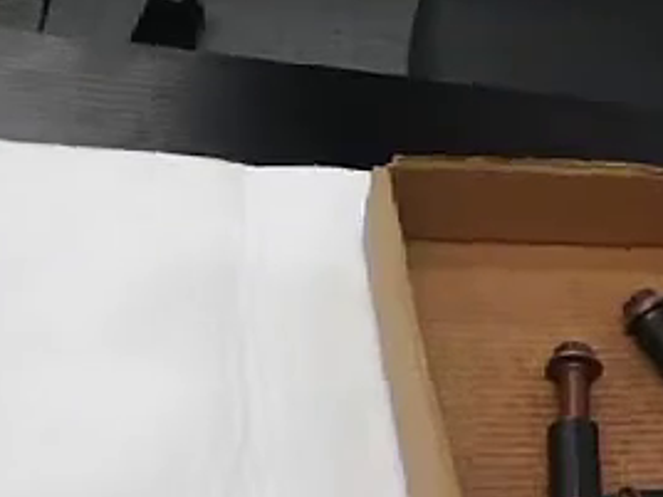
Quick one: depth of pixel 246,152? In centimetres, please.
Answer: 49.8
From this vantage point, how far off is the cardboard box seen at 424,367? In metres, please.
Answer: 0.382
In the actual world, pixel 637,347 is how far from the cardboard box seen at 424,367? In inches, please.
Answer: 4.5
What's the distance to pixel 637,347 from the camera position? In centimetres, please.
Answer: 45.7
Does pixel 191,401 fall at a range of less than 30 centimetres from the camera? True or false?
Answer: false
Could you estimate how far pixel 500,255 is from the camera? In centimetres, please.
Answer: 47.8
